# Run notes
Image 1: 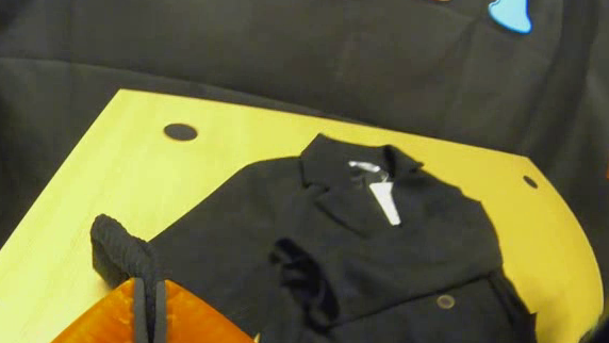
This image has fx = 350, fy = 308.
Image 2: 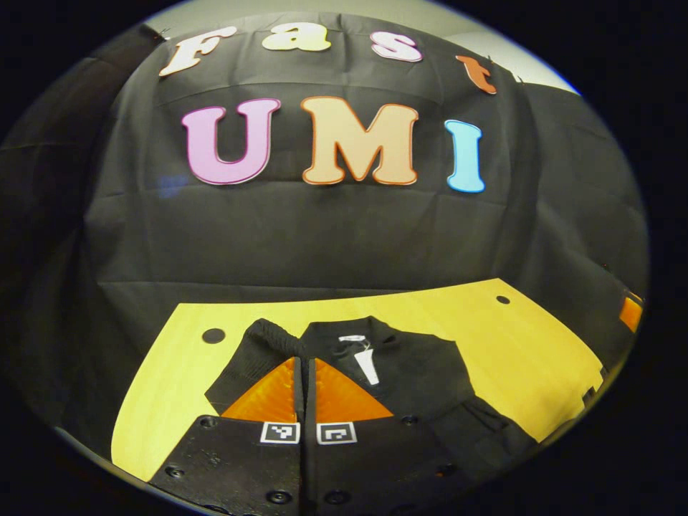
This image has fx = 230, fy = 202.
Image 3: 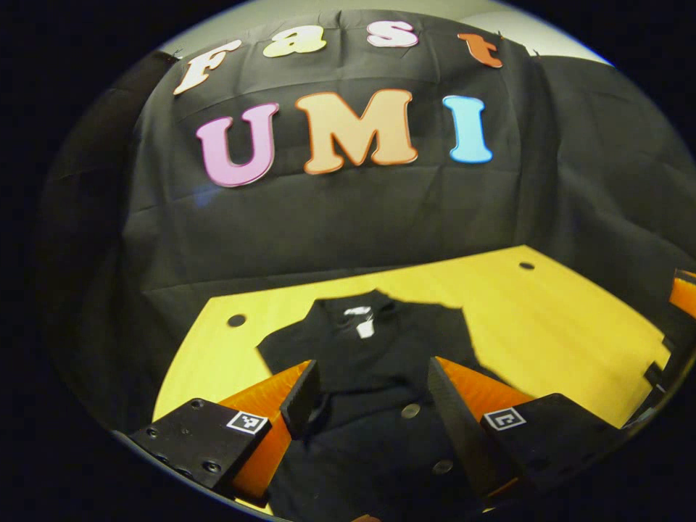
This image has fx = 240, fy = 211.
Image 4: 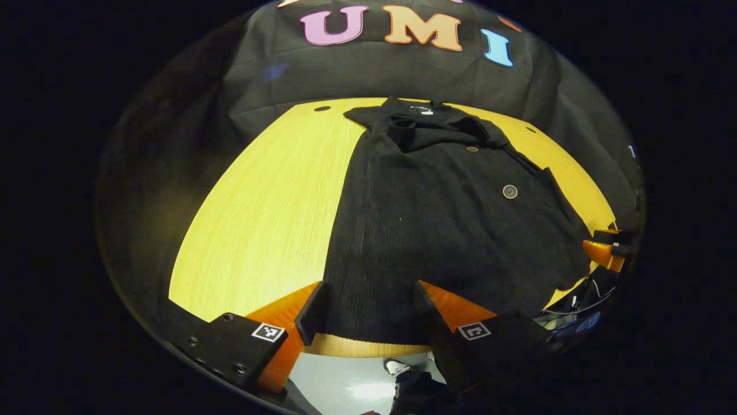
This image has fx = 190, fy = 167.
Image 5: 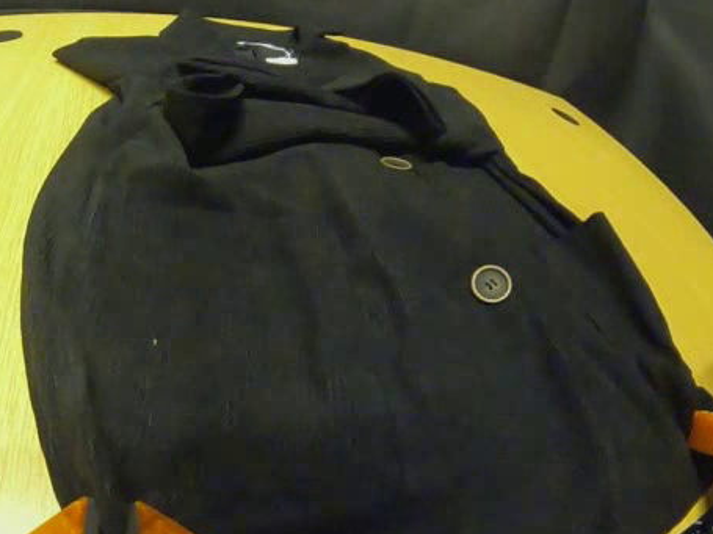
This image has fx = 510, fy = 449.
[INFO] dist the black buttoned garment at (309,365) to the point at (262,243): 7.3 centimeters
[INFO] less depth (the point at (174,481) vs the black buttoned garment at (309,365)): the point at (174,481)
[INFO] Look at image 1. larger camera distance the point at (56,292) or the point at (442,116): the point at (442,116)
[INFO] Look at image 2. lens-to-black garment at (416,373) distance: 32.8 centimeters
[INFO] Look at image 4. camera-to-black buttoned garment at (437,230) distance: 16.3 centimeters
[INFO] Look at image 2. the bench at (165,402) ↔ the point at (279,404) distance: 31.1 centimeters
